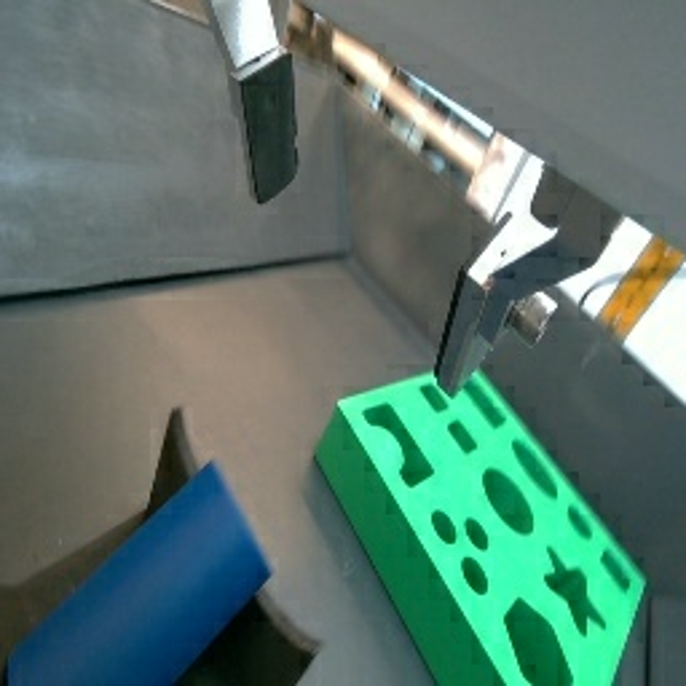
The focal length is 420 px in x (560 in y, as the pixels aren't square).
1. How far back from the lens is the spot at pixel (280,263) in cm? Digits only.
53.5
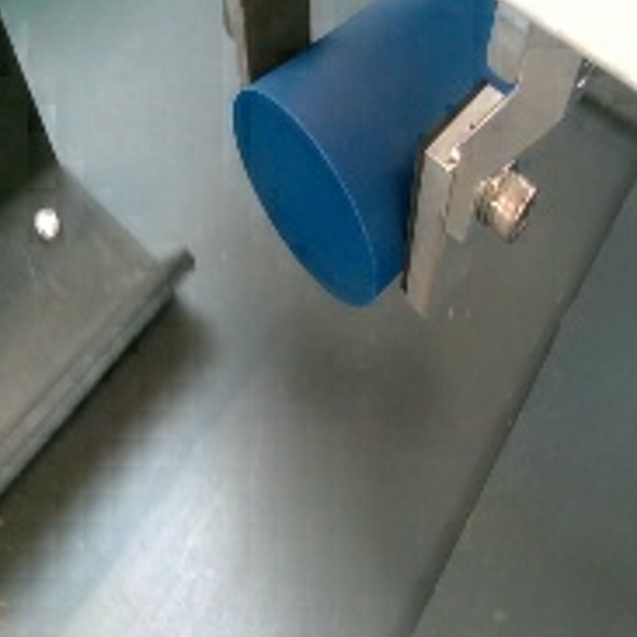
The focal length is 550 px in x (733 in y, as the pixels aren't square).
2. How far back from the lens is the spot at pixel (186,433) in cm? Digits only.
21.4
